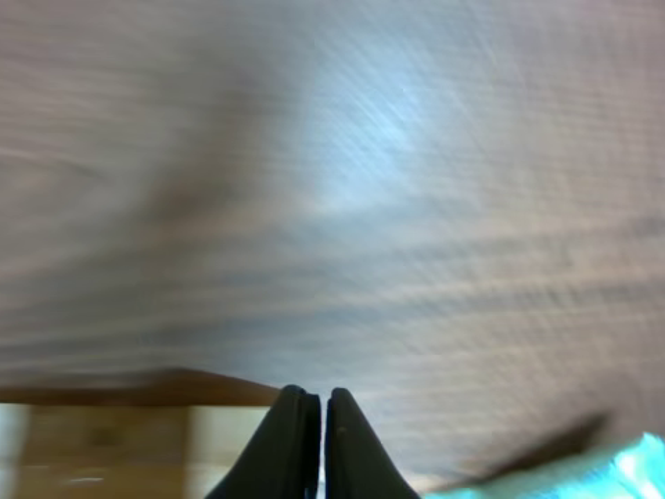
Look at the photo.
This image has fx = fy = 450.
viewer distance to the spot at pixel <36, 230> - 158 mm.
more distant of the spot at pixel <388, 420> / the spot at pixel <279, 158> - The spot at pixel <388, 420>.
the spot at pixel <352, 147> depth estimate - 168 mm.
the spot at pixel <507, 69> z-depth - 170 mm.
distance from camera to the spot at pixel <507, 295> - 189 mm.
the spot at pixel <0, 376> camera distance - 167 mm.
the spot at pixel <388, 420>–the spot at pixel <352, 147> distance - 115 mm.
